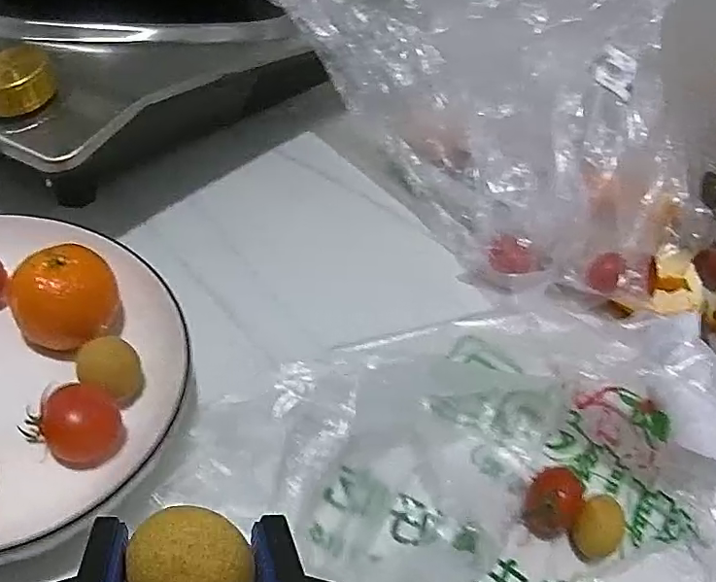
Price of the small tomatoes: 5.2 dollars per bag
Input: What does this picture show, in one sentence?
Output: It shows a gripper holding a yellowish round item near a plate of fruit and some clear plastic bags on a pale surface.
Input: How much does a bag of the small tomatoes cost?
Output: A bag of the small tomatoes costs 5.2 dollars.
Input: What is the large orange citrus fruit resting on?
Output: A white plate with a dark rim
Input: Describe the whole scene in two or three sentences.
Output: A white plate with a dark rim holds an orange citrus fruit, a red tomato and a small yellowish round fruit on a pale surface. To the right are clear plastic bags, one with green printing and a small red and a small yellow fruit on it. A gripper at the bottom holds a yellowish-brown round item, and a metal appliance with a gold knob stands at the top left.
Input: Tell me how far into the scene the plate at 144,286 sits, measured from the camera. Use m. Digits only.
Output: 0.238
